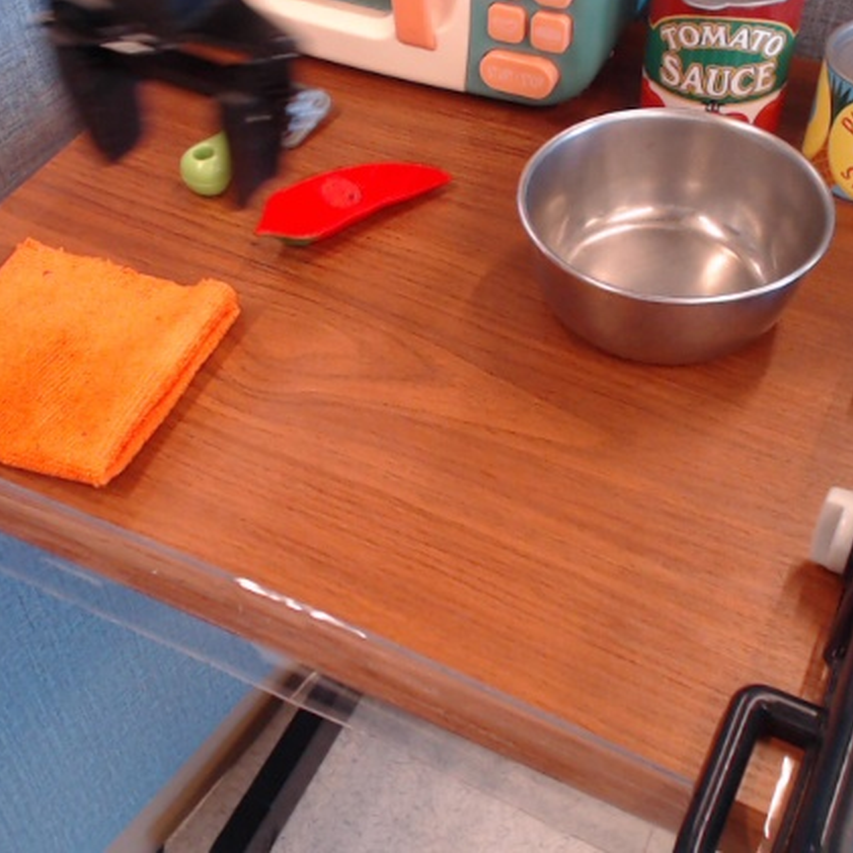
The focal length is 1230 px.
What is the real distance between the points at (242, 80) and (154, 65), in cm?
3.7
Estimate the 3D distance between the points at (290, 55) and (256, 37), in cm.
1.4
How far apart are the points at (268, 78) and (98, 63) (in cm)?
7.0
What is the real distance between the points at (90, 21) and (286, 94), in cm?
7.7
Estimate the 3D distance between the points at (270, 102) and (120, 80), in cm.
7.4
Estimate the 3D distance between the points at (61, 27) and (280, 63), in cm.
8.3
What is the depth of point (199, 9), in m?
0.38
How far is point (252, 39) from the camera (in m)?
0.37
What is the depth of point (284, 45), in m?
0.37
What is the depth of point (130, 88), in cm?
43.1
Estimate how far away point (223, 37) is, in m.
0.38
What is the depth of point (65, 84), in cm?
41.4
